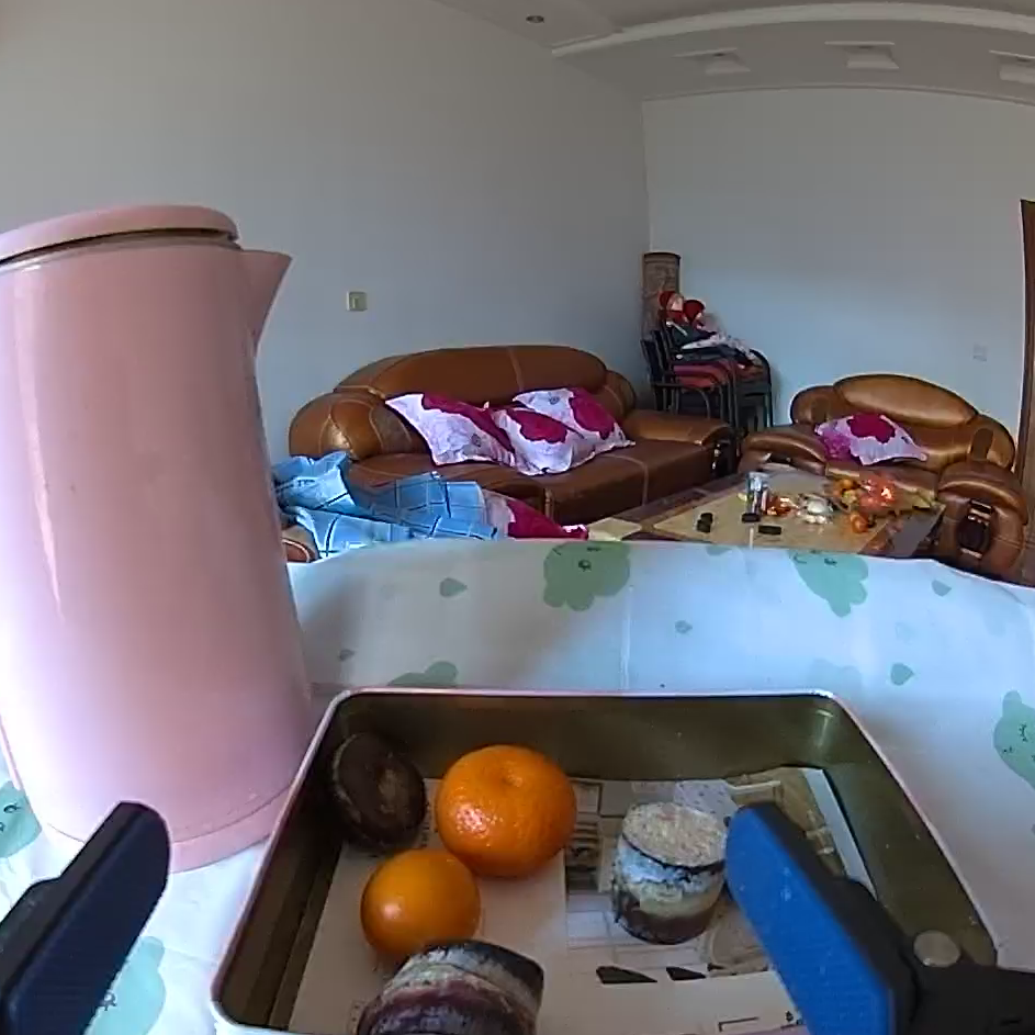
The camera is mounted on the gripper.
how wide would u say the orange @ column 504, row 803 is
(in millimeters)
about 46 mm
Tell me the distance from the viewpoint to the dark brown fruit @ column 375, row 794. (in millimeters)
about 222 mm
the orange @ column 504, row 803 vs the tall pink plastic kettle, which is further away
the orange
